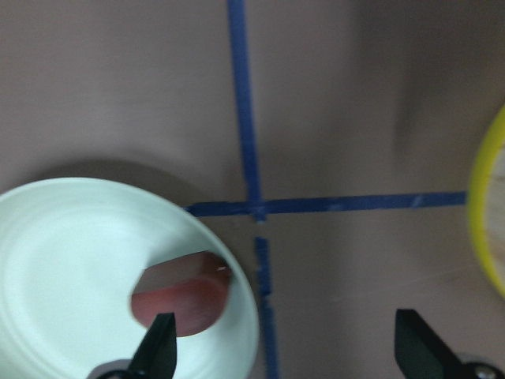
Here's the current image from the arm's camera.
Prompt: Test item: indicate whether the plate at (80,237) is located left or right of the gripper.
(A) right
(B) left
Response: B

Prompt: Going 5 cm along the direction the fingers point: short of the plate at (80,237) still?
(A) No
(B) Yes
Response: B

Prompt: wrist view, fingers at the plate at (80,237), up or down?
(A) up
(B) down
Response: A

